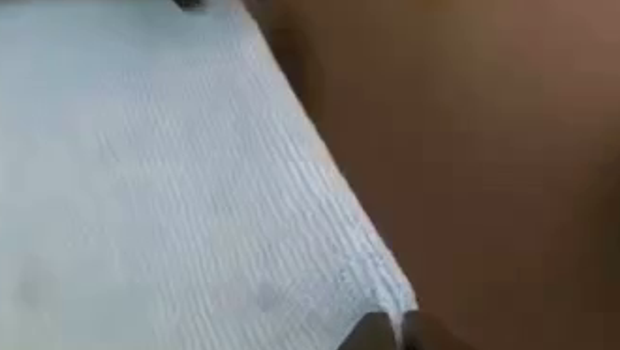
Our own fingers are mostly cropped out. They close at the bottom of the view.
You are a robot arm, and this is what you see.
Quick one: fingertip distance to the cloth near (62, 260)? Report lengths in centimetres. Digits only.
9.8

